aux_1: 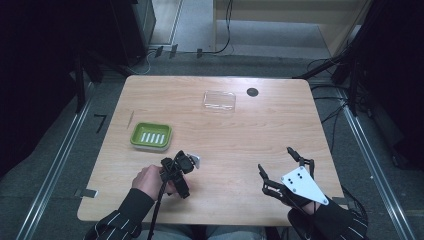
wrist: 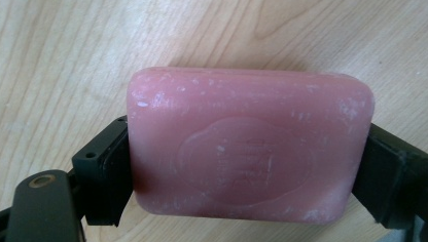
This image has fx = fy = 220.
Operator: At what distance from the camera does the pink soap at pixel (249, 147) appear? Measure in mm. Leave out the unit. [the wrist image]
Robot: 69
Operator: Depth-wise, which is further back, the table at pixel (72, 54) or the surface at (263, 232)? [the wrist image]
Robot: surface at (263, 232)
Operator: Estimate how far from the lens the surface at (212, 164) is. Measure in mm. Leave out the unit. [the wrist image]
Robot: 72
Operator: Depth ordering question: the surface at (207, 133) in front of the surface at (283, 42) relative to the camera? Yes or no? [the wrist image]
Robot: yes
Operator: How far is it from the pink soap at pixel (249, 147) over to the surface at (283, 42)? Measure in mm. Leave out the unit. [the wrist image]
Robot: 50
